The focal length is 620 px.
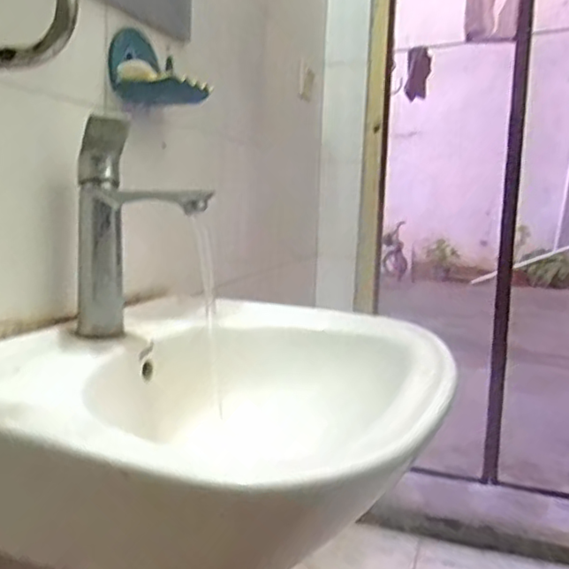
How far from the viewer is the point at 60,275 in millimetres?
640

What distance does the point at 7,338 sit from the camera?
1.865 feet

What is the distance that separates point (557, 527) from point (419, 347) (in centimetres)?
118.3

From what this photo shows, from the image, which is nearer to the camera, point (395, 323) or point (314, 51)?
point (395, 323)

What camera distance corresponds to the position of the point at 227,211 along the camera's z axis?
5.497ft

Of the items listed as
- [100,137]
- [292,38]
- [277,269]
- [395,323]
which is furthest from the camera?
[277,269]

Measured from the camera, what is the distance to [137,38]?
0.73m

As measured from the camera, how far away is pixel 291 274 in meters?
1.67

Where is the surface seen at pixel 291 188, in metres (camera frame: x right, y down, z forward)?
(0.017, -0.250, 1.615)

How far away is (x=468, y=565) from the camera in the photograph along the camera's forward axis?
1531 millimetres

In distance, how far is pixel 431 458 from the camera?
78.12 inches

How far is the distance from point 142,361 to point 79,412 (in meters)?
0.17

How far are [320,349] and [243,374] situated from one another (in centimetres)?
10.0

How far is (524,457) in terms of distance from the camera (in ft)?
7.03

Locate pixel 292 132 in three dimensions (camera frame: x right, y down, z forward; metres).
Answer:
(0.019, -0.385, 1.570)

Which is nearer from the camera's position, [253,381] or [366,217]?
[253,381]

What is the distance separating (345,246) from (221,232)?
34.0cm

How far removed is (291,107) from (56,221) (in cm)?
102.8

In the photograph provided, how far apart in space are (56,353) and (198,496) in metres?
0.28

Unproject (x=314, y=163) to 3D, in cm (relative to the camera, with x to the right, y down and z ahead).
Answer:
(7.7, -30.8, 157.2)

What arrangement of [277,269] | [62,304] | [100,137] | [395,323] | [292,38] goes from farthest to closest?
[277,269] → [292,38] → [395,323] → [62,304] → [100,137]

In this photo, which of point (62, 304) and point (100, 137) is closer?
point (100, 137)

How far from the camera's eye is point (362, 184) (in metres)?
1.55
